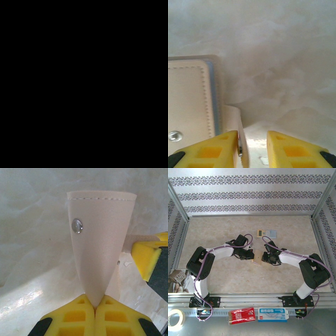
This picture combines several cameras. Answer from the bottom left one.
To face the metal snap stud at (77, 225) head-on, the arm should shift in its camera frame up.
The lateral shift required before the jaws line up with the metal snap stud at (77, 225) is 1 centimeter to the left.
